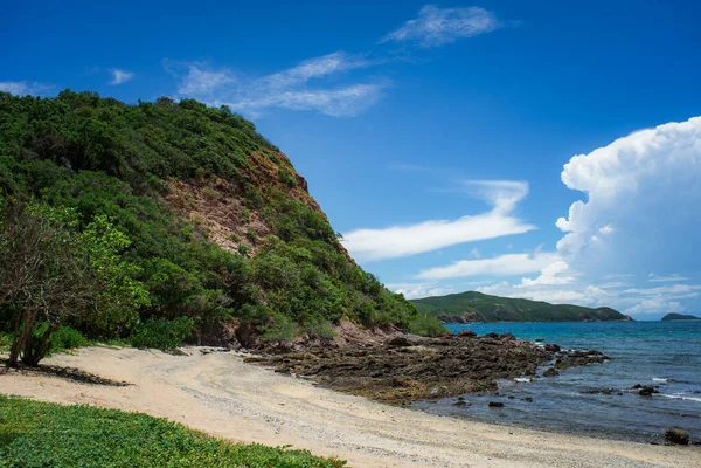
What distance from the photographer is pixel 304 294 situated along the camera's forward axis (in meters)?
42.8

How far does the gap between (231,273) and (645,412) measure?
28883 millimetres

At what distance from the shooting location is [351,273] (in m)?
56.5

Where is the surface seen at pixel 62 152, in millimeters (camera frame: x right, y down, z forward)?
(-24287, -6848, 40281)

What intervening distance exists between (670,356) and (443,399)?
107 feet

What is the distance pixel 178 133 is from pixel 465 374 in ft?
144

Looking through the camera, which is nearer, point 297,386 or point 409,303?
point 297,386

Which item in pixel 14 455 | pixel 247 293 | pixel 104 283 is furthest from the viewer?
pixel 247 293

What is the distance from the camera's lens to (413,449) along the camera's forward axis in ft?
37.6

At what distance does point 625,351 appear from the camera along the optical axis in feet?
159

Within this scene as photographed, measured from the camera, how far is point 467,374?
26.2 metres

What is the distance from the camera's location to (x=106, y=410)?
10820 millimetres

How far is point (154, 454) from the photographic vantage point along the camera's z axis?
7.64 metres

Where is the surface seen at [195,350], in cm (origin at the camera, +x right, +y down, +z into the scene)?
(-971, 729, 2997)

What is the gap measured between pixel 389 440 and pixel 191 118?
56.6 meters

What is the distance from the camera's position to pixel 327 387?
22.6m

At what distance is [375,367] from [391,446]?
1583 cm

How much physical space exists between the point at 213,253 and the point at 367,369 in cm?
1759

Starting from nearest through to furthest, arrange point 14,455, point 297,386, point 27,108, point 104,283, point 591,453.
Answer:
1. point 14,455
2. point 591,453
3. point 104,283
4. point 297,386
5. point 27,108

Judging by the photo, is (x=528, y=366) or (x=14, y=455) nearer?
(x=14, y=455)

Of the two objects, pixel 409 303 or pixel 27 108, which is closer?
pixel 27 108

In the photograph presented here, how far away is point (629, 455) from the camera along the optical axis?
12461 millimetres

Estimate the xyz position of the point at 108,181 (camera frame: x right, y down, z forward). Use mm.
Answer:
(-20238, -4340, 39875)
